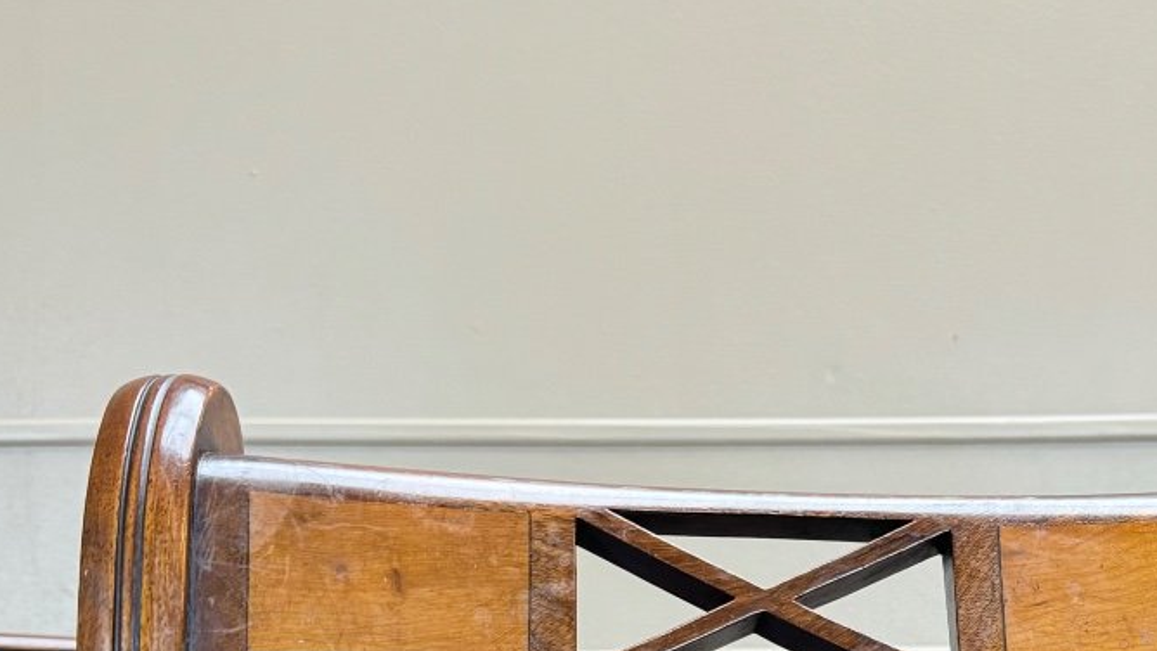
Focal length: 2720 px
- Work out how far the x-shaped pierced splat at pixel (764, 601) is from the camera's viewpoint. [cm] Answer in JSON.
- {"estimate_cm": 92.7}
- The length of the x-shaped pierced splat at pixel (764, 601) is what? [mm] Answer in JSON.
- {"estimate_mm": 128}
